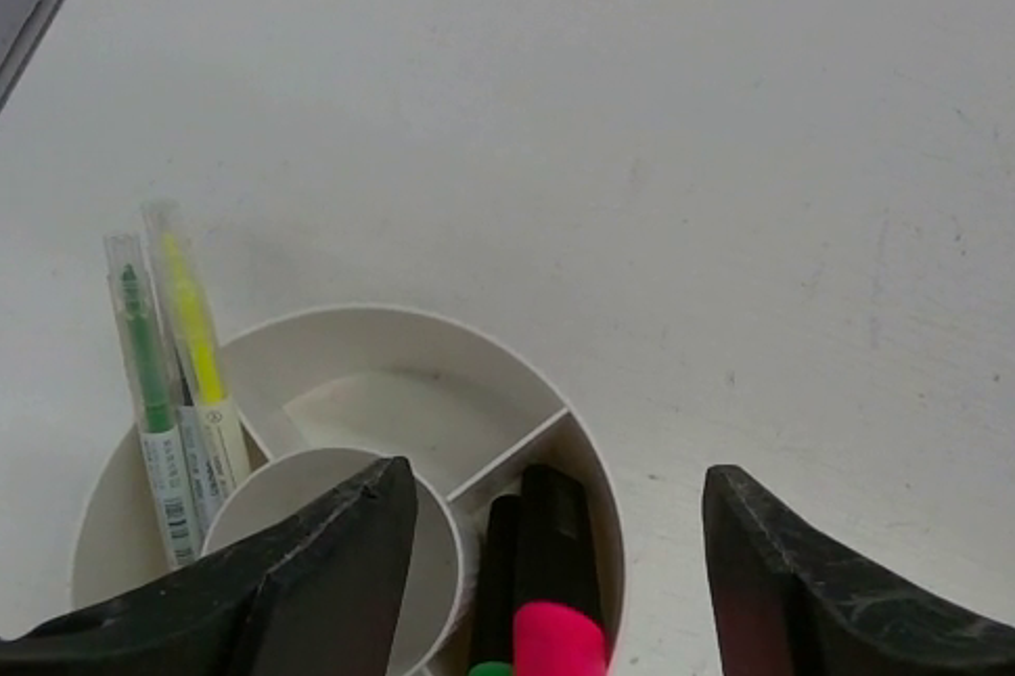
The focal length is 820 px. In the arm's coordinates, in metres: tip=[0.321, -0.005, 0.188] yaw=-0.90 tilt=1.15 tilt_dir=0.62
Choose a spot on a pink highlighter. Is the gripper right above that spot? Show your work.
Pink highlighter: pixel (561, 654)
Where the gripper would land: (533, 530)
Offset right in the image ≈ 0.007 m
Offset up in the image ≈ -0.033 m
Image right, in the arm's axes = (cos(yaw), sin(yaw)) = (cos(-0.90), sin(-0.90)) = (0.622, -0.783)
Image up, in the arm's axes = (-sin(yaw), cos(yaw)) = (0.783, 0.622)
Move = offset right · image right + offset up · image up = 0.007 · (0.622, -0.783) + (-0.033) · (0.783, 0.622) = (-0.021, -0.026) m
Goal = tip + move = (0.321, -0.005) + (-0.021, -0.026) = (0.300, -0.031) m
Distance to move = √((-0.021)² + (-0.026)²) = 0.033 m
Lined up (within 0.02 m)? 0.033 ≥ 0.02, so no
